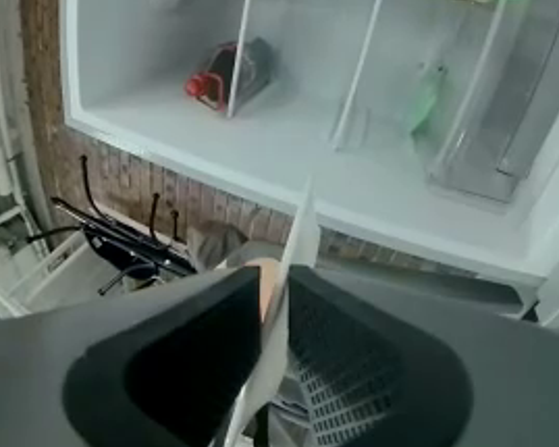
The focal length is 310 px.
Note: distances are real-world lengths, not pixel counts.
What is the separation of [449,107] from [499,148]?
0.195 m

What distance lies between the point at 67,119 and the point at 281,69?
0.500 metres

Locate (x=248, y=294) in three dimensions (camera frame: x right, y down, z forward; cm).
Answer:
(-1.0, 2.4, 10.8)

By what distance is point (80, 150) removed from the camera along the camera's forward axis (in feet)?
4.237

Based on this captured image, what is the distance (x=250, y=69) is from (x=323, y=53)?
0.223m

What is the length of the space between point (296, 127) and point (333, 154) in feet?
0.325

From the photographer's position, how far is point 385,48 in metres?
0.619

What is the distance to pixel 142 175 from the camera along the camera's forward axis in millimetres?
1253

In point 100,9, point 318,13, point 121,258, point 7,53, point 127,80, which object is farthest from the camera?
point 7,53

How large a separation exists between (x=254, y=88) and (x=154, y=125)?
0.806 feet

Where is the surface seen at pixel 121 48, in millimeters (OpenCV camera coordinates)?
(-280, -286, 448)

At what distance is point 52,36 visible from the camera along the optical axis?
952mm

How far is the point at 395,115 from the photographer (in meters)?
0.707

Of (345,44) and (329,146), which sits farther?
(345,44)

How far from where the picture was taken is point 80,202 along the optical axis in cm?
153.2

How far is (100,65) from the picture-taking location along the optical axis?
42.7cm

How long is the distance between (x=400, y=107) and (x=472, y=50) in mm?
218

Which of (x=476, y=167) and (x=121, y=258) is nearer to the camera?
(x=476, y=167)

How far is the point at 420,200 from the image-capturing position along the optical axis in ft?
1.519

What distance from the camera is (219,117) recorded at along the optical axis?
0.532 meters

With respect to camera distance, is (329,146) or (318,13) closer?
(329,146)

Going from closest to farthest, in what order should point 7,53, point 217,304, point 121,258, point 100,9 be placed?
point 217,304 < point 100,9 < point 121,258 < point 7,53

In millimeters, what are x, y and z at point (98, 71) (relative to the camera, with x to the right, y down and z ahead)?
(-304, -232, 431)
